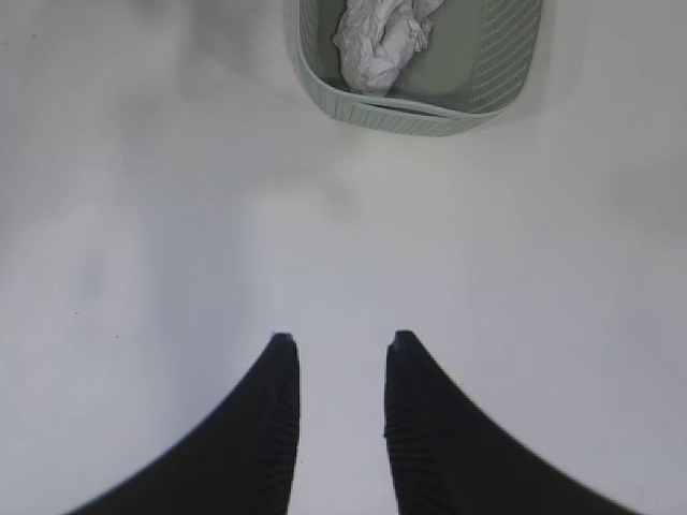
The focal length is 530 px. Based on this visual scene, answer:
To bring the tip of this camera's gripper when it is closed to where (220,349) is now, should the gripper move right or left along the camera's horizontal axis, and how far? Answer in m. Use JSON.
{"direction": "left", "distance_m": 0.091}

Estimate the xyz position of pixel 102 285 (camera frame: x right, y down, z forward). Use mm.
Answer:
(-177, 35, 385)

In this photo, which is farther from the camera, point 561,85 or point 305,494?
point 561,85

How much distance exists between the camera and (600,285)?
0.420m

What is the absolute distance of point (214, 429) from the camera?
3.08 inches

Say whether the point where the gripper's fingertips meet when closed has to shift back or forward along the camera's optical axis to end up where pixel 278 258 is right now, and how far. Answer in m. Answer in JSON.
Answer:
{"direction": "forward", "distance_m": 0.277}

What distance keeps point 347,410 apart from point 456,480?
341mm

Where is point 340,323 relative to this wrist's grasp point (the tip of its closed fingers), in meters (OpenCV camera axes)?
(-0.003, 0.040, 0.277)

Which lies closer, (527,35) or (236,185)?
(527,35)

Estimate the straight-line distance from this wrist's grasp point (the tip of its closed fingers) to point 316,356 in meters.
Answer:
0.281

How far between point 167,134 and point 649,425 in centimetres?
43.3

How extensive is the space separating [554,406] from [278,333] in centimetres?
21.8

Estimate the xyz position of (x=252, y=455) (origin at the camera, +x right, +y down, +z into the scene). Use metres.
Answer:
(-0.013, 0.029, 0.071)

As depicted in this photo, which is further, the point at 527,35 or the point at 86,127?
the point at 86,127

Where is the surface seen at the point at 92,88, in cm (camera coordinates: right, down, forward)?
(-19.0, -11.2, 39.8)

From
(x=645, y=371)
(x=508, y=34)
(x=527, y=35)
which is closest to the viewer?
(x=527, y=35)

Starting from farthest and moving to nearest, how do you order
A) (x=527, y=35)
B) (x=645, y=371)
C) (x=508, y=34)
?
(x=645, y=371), (x=508, y=34), (x=527, y=35)

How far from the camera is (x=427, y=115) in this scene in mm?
343

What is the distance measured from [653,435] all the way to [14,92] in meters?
0.550

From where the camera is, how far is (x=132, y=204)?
392 mm

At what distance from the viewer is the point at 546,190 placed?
0.424 meters

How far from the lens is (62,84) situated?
396 mm

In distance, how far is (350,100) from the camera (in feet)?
1.071

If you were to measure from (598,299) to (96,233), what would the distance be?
0.387m

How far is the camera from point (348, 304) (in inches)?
15.74

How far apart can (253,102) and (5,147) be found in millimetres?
183

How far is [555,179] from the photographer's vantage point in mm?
425
